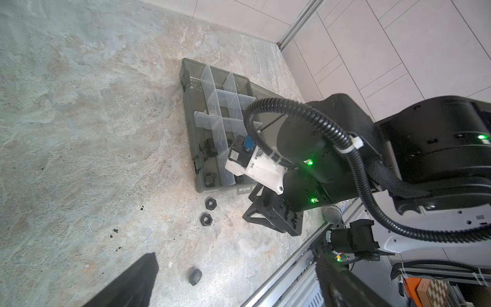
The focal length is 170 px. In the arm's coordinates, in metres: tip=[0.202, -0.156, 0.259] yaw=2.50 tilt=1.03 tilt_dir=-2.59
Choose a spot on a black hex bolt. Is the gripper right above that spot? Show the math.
Black hex bolt: pixel (212, 151)
Going straight down, the gripper lands at: (156, 257)
Gap right in the image: about 0.077 m
Gap up in the image: about 0.199 m
Image right, in the arm's axes = (cos(yaw), sin(yaw)) = (cos(2.50), sin(2.50)) = (-0.801, 0.598)
Image up, in the arm's axes = (-sin(yaw), cos(yaw)) = (-0.598, -0.801)
Move = gap right * image right + gap up * image up = 0.077 * (-0.801, 0.598) + 0.199 * (-0.598, -0.801) = (-0.181, -0.113) m
Target = tip + move = (0.202, -0.156) + (-0.181, -0.113) = (0.021, -0.269) m
Length of the move = sqrt((-0.181)^2 + (-0.113)^2) = 0.213 m
Lined up (within 0.02 m)? 0.213 >= 0.02, so no
